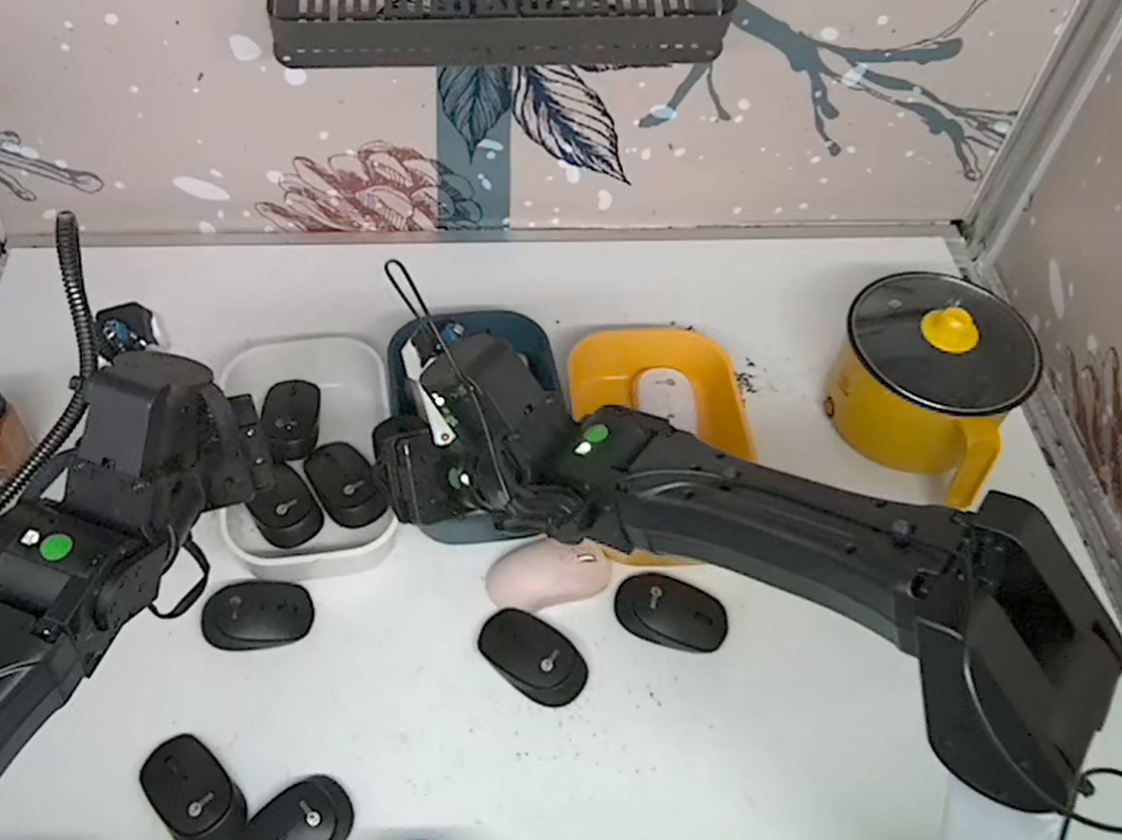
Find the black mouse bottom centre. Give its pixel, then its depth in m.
(297, 829), 0.792 m
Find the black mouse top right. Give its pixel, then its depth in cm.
(670, 614), 90.7 cm
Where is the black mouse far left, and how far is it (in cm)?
(237, 614), 90.8 cm
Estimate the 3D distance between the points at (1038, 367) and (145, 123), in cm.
93.8
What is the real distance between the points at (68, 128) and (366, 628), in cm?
65.1
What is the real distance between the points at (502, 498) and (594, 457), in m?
0.098
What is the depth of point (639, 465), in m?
0.615
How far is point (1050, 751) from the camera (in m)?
0.476
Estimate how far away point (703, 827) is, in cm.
83.1
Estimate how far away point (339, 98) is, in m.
1.143
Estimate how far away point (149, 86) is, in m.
1.132
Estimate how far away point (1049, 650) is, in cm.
50.7
